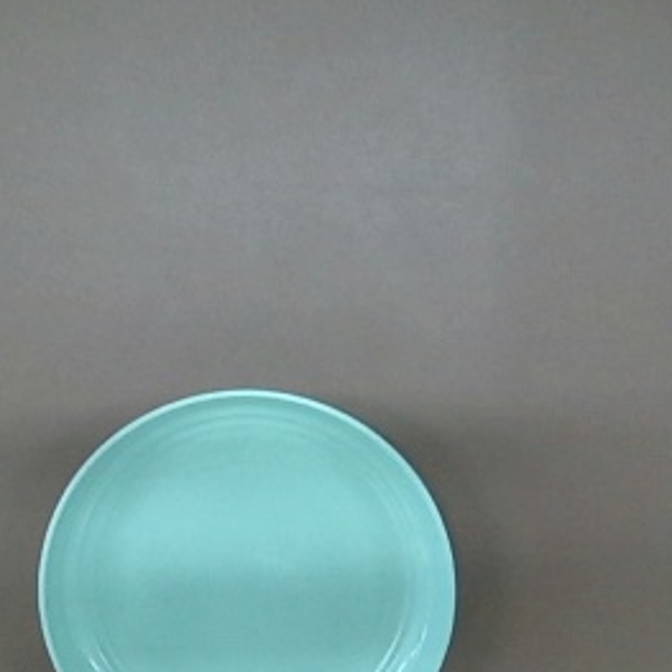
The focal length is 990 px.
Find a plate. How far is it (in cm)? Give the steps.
Pixel: (244, 571)
Edges: (39, 591), (453, 591)
Apparent size = 453 - 39 = 414 px
Physical size ≈ 19.7 cm
Distance = focal length · physical size / apparent size = 990 · 19.7 / 414 = 47.1 cm
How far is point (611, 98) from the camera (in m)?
0.465
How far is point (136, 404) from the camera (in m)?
0.483
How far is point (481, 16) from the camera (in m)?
0.460
